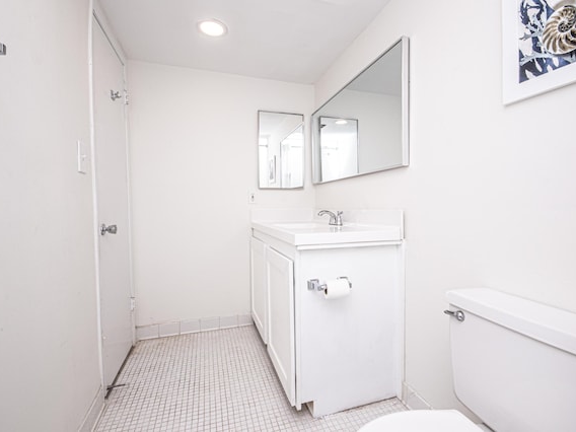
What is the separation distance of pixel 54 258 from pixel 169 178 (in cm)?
123

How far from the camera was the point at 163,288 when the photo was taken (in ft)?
7.00

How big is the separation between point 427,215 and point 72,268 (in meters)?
1.53

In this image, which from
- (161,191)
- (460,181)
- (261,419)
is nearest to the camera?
(460,181)

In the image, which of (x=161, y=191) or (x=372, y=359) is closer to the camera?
(x=372, y=359)

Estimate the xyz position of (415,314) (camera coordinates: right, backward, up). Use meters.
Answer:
(0.62, -1.30, -0.48)

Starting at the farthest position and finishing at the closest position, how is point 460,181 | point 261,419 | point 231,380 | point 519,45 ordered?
point 231,380 → point 261,419 → point 460,181 → point 519,45

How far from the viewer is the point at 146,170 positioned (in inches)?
81.9

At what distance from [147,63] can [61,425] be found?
2.21 metres

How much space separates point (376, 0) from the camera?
1420mm

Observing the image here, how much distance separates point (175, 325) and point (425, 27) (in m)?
2.48

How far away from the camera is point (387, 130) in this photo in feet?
4.78

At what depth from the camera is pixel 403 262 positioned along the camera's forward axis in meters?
1.36

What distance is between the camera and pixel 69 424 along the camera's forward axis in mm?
1049

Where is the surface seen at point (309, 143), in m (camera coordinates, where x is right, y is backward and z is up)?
(0.20, -2.44, 0.66)

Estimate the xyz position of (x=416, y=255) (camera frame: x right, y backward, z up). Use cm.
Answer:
(62, -128, -19)

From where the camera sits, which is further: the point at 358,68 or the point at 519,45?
the point at 358,68

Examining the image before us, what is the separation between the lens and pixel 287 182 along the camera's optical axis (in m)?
2.38

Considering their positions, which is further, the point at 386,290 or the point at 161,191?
the point at 161,191

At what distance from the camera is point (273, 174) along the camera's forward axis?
92.2 inches

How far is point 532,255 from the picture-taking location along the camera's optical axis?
0.82 metres

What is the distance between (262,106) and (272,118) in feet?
0.41

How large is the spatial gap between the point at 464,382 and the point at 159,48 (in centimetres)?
246
